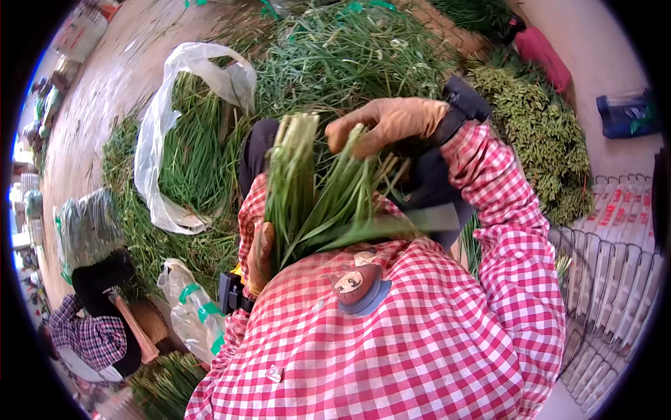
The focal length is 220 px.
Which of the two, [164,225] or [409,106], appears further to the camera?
[164,225]

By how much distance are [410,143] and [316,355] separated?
1.843ft

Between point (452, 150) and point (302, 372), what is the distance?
28.3 centimetres

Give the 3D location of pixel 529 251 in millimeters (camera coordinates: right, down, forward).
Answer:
(211, 55, 167)

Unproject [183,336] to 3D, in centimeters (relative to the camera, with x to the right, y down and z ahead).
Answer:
(-67.6, 57.2, 60.8)

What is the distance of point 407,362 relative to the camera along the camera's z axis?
11.8 centimetres

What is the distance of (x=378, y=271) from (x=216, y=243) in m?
0.747

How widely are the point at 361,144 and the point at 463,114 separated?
0.440ft

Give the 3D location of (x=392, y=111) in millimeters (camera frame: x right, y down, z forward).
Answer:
(62, -111, 240)

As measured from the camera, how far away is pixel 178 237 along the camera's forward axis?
0.705 meters

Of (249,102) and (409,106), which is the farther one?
(249,102)

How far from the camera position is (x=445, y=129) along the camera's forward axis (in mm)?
226

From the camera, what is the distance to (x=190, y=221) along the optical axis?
0.657 m

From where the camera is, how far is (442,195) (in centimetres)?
42.4

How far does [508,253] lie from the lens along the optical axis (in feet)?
0.583

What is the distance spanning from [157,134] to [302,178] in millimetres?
504

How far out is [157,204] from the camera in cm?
48.4

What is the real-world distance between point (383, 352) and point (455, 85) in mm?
292

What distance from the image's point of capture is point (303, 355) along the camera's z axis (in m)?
0.134

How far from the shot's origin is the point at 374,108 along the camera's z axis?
0.834 feet
